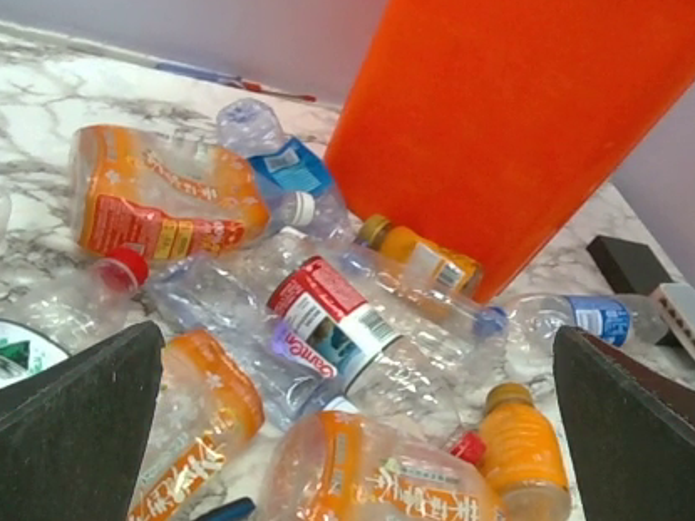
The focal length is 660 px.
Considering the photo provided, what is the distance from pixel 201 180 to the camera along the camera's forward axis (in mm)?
555

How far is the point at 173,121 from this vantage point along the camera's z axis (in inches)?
26.21

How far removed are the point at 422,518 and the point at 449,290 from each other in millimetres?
232

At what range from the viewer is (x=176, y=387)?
0.40 m

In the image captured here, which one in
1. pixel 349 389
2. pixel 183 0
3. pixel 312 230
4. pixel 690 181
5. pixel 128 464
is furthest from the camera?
pixel 690 181

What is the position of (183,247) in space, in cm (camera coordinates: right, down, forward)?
(-12.2, -1.0, 49.7)

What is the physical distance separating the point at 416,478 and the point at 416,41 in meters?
0.36

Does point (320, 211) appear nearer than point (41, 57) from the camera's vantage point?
Yes

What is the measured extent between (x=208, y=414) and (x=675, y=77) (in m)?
0.41

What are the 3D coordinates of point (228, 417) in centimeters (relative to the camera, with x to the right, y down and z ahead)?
(-7.4, 9.9, 41.7)

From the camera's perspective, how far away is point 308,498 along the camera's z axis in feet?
1.17

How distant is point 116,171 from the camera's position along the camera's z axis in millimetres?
477

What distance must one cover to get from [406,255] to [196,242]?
7.60 inches

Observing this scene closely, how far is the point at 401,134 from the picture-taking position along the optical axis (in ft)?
2.01

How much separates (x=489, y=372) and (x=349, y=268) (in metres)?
0.16

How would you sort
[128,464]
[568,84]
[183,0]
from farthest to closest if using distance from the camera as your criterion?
1. [183,0]
2. [568,84]
3. [128,464]

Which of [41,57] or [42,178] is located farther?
[41,57]

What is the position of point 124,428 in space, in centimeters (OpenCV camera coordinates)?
(-4.3, 3.3, 13.0)

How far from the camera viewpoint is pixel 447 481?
1.348ft

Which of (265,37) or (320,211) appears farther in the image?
(265,37)

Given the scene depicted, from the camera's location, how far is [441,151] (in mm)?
596

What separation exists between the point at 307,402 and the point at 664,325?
1.474 ft

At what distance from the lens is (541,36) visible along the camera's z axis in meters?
0.50
